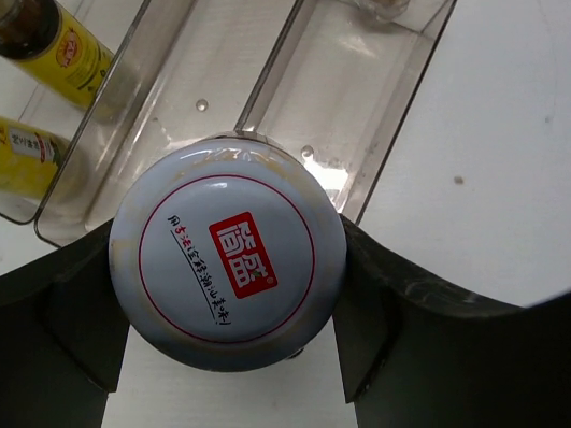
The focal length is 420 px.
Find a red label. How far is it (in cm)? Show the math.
Pixel: (237, 239)
Endpoints: (228, 218), (258, 292)
Apparent size = √((258 - 228)² + (292 - 218)²) = 80 px
Actual size ≈ 2.2 cm
Distance = focal length × actual size / apparent size = 420 × 2.2 / 80 = 11.6 cm
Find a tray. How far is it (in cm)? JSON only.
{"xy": [237, 34], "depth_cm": 29.7}
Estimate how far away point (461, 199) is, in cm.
27.6
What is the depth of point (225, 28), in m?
0.298
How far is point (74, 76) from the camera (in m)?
0.222
